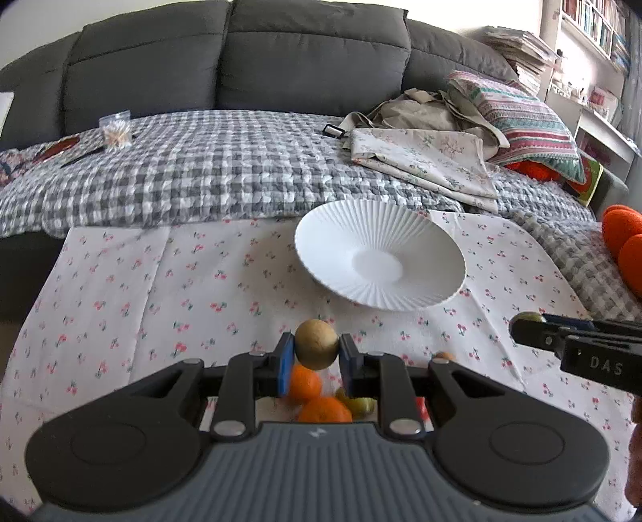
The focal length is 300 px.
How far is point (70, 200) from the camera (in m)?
0.361
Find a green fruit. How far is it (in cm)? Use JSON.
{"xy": [360, 406], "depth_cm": 22.6}
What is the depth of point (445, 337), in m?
0.305
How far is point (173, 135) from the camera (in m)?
0.552
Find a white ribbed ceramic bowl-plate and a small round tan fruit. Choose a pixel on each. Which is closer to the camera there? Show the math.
White ribbed ceramic bowl-plate: at (380, 254), depth: about 40.2 cm
Small round tan fruit: at (315, 337), depth: about 13.6 cm
Depths: 13.6 < 40.2
Closer: small round tan fruit
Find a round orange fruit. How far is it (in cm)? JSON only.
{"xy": [322, 408], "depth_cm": 20.7}
